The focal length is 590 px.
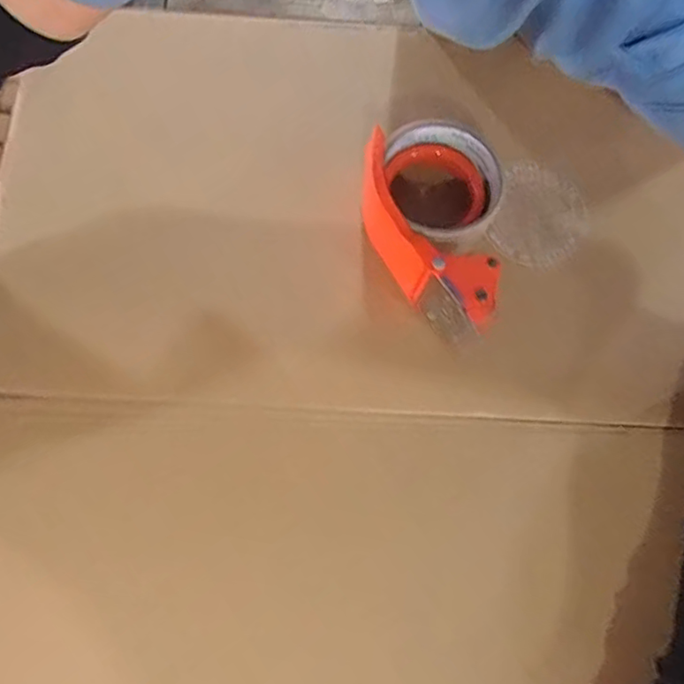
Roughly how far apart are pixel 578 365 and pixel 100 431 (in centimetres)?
32.3

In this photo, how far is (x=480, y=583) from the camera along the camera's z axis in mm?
393

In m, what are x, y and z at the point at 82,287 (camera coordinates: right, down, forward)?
(-0.174, -0.037, 0.395)

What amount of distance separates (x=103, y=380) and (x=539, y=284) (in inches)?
12.06

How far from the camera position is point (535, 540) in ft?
1.299

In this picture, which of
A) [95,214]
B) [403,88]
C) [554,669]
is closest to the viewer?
[554,669]

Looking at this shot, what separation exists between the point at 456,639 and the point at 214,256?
0.304 m

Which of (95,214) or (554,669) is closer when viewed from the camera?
(554,669)

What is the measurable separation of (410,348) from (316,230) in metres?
0.109

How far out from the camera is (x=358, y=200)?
0.433 m

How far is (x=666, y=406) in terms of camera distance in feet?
1.321

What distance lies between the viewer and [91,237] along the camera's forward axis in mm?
402

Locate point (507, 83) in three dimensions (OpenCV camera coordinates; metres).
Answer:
(0.127, -0.199, 0.453)

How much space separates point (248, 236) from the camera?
42.3cm

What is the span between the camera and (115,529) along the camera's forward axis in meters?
0.381

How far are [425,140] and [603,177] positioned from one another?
0.467ft

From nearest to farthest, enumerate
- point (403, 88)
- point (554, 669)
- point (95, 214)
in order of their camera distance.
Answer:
point (554, 669), point (95, 214), point (403, 88)

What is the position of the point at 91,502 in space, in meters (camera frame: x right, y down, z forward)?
(-0.160, 0.103, 0.376)

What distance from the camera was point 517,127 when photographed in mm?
446

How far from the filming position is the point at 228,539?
1.316 ft

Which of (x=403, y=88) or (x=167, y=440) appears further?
(x=403, y=88)

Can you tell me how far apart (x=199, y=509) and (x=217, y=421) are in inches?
2.43

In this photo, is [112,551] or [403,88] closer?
[112,551]
